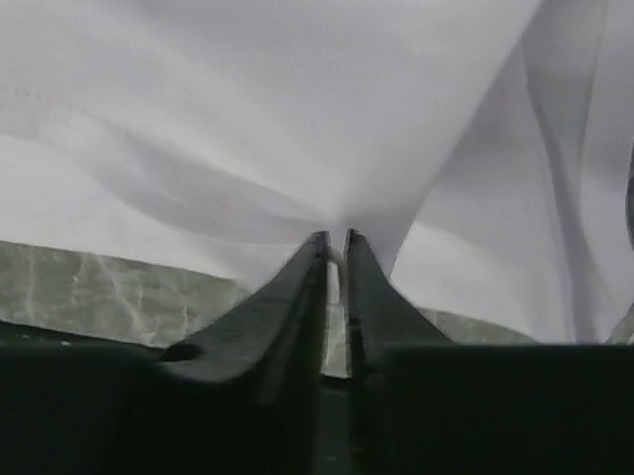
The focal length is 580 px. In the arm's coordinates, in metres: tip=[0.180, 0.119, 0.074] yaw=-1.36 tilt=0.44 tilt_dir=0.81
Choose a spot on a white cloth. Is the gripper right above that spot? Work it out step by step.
White cloth: pixel (219, 44)
Spot straight below the gripper: (389, 142)
Offset right in the picture ≈ -0.060 m
Offset up in the picture ≈ 0.030 m
Picture right, in the arm's axes = (cos(yaw), sin(yaw)) = (cos(-1.36), sin(-1.36)) = (0.209, -0.978)
Picture up, in the arm's axes = (-sin(yaw), cos(yaw)) = (0.978, 0.209)
Move = offset right · picture right + offset up · picture up = -0.060 · (0.209, -0.978) + 0.030 · (0.978, 0.209) = (0.017, 0.065) m
New position = tip + move = (0.180, 0.119) + (0.017, 0.065) = (0.197, 0.184) m
Length of the move = √(0.017² + 0.065²) = 0.067 m
Lined up (within 0.02 m)? 0.067 ≥ 0.02, so no
